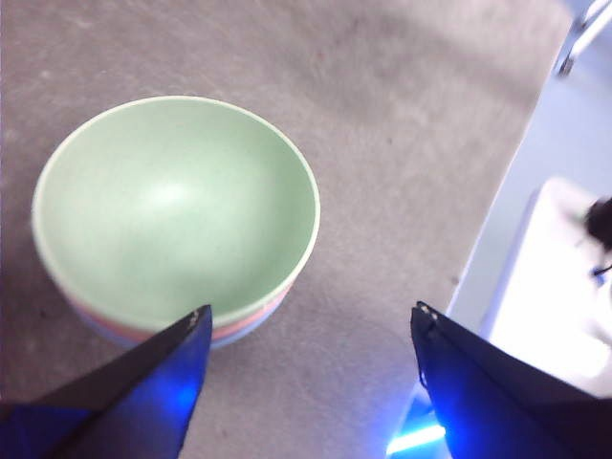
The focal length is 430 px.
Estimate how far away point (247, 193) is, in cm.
31.4
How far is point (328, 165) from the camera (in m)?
0.42
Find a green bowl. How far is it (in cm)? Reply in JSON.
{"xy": [175, 205], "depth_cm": 32.7}
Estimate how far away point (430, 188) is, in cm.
44.4
